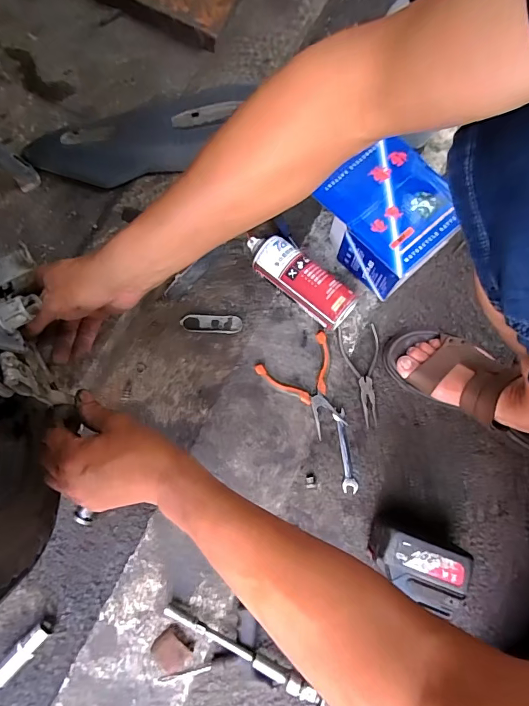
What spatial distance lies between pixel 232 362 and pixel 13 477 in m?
0.321

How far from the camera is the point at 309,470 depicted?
57.9 cm

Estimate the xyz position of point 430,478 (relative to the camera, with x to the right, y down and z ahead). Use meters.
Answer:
(0.237, 0.180, 0.575)

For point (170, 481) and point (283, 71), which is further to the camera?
point (170, 481)

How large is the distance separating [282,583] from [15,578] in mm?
210

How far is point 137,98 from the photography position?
2.159 ft

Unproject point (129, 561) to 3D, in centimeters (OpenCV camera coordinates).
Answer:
(-18.6, 28.7, 55.4)

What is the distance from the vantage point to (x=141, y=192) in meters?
0.627

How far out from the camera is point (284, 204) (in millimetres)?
346

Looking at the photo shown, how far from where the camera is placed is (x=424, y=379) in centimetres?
56.5

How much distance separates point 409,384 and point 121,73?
67.8cm

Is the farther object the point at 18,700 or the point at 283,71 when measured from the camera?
the point at 18,700

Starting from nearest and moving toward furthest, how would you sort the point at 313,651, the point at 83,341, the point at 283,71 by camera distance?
the point at 313,651 < the point at 283,71 < the point at 83,341

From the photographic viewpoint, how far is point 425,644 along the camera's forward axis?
234mm

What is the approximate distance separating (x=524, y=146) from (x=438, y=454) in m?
0.467

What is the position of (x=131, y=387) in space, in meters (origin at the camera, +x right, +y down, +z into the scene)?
(-0.201, 0.053, 0.607)

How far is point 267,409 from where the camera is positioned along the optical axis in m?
0.601

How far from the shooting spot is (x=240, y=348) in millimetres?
626

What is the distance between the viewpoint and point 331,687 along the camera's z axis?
0.773 ft

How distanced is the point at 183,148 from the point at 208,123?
0.222ft

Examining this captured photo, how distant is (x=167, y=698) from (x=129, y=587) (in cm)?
14.0

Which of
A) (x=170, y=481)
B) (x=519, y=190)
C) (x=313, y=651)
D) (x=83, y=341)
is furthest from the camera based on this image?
(x=83, y=341)

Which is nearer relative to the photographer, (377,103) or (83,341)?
(377,103)
